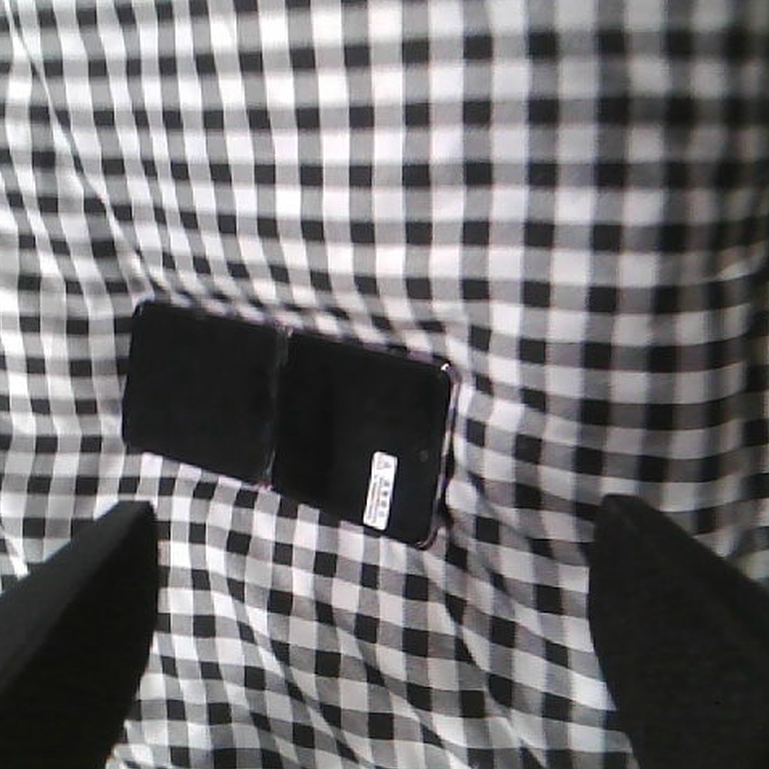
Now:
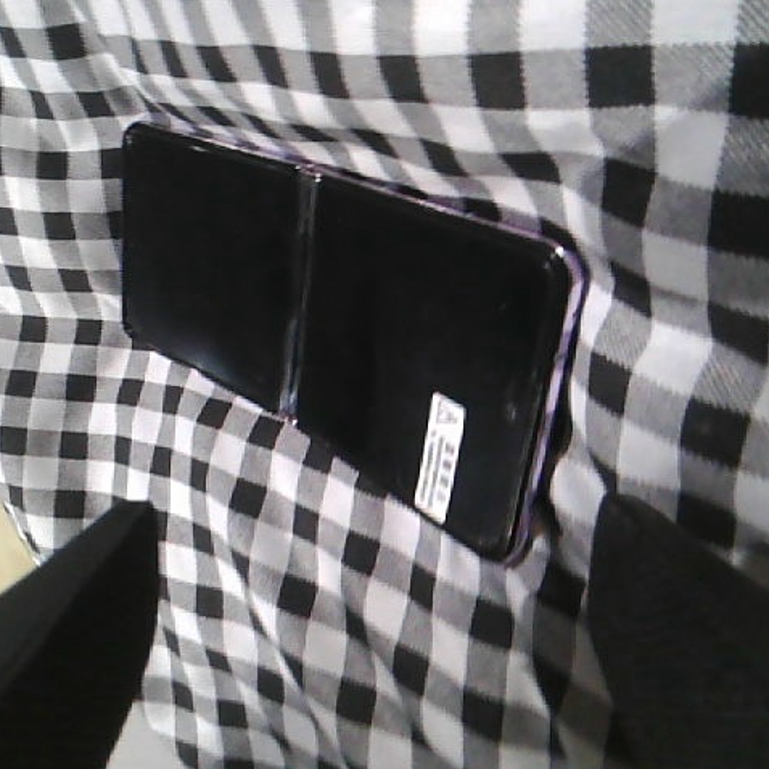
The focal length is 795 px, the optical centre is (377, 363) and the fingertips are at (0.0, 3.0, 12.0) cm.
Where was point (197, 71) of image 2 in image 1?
[215, 270]
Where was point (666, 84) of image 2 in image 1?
[494, 293]
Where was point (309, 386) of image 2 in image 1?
[283, 461]
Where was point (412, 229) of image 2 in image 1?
[356, 360]
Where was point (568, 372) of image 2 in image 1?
[453, 431]
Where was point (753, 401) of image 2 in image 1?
[543, 431]
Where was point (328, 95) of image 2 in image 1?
[317, 290]
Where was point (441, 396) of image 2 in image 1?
[380, 453]
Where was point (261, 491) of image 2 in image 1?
[247, 537]
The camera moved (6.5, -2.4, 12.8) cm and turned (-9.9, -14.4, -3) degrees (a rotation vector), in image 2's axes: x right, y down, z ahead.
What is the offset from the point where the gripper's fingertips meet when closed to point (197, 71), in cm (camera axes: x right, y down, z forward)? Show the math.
Match in image 1: (215, 270)
Lens distortion: small
With the camera's turn undone = (215, 270) rotated by (9.9, 14.4, 3) degrees = (424, 126)
Shift in x = 424 − 197 = 227 px
Pixels from centre = 424 − 377 = 47 px
Depth = (focal length × move right − pixels from centre × move ahead) / shift = (795 × 6.5 − 47 × 12.8) / 227 = (5167.5 − 601.6) / 227 = 4565.9 / 227 = 20.1 cm
Right of the camera = (x − centre x) × depth / focal length = (197 − 377) × 20.1 / 795 = -4.6 cm
Down from the camera = (y − centre y) × depth / focal length = (71 − 363) × 20.1 / 795 = -7.4 cm
From the fingertips = (right, down, depth) − fingertips = (-4.6, -7.4, 20.1) − (0.0, 3.0, 12.0) = (-4.6, -10.4, 8.1) cm
If I closed now, would that point be between the fingertips? no
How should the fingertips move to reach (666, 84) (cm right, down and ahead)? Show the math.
Match in image 1: (494, 293)
Lens distortion: small
With the camera's turn undone = (494, 293) rotated by (9.9, 14.4, 3) degrees = (727, 152)
Shift in y = 152 − 84 = 68 px
Pixels from centre = 152 − 363 = -211 px
Depth = (focal length × move down − pixels from centre × move ahead) / shift = (795 × (-2.4) − (-211) × 12.8) / 68 = (-1908 − (-2700.8)) / 68 = 792.8 / 68 = 11.7 cm
Right of the camera = (x − centre x) × depth / focal length = (666 − 377) × 11.7 / 795 = 4.3 cm
Down from the camera = (y − centre y) × depth / focal length = (84 − 363) × 11.7 / 795 = -4.1 cm
From the fingertips = (right, down, depth) − fingertips = (4.3, -4.1, 11.7) − (0.0, 3.0, 12.0) = (4.3, -7.1, -0.3) cm
If I closed now, would that point be between the fingertips? no
